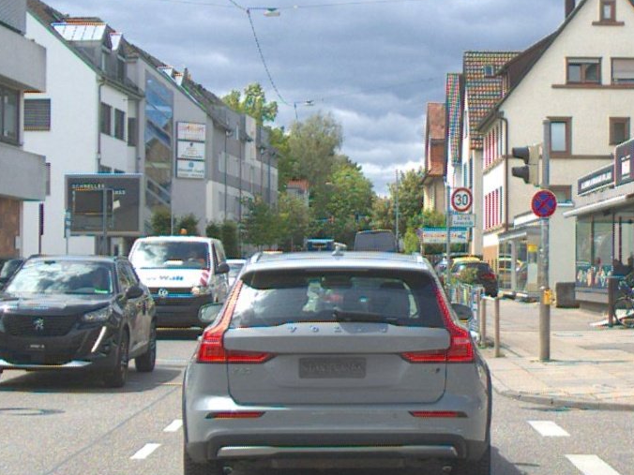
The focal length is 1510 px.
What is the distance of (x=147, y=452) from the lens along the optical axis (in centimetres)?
1155

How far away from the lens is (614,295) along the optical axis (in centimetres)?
3411

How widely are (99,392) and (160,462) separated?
21.5 ft

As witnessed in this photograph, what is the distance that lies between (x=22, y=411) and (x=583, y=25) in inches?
2124

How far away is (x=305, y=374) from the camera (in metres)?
8.30

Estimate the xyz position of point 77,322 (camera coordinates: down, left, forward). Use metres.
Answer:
(0.97, 2.83, 18.07)

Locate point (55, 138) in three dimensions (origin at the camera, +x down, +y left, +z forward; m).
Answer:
(-4.97, 13.67, 80.01)

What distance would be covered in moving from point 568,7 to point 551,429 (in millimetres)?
62396

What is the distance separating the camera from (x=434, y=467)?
892cm

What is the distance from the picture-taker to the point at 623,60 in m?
66.0

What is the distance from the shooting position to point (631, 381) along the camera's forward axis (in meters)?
17.8

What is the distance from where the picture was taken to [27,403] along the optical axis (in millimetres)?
15852

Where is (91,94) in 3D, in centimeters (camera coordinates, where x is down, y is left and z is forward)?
(-718, 1177, 7986)

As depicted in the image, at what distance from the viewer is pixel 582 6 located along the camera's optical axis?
6600cm

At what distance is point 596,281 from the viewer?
4093 cm

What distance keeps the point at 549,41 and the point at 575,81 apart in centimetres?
420

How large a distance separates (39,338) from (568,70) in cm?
5085
